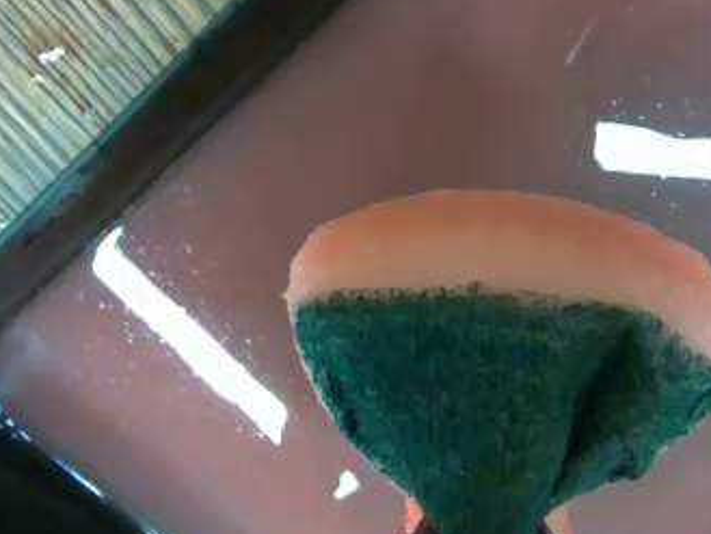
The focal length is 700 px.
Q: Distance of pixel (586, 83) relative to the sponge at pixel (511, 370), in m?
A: It comes to 0.089 m.
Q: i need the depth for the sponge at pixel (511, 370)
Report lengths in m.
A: Roughly 0.069 m.
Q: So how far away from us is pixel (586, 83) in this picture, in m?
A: 0.137 m or so.
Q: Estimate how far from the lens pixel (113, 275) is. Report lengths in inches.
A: I'd estimate 6.7 in.
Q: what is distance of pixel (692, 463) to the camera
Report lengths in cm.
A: I'd estimate 16.5 cm.
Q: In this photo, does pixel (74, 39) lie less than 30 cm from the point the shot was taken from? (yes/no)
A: yes
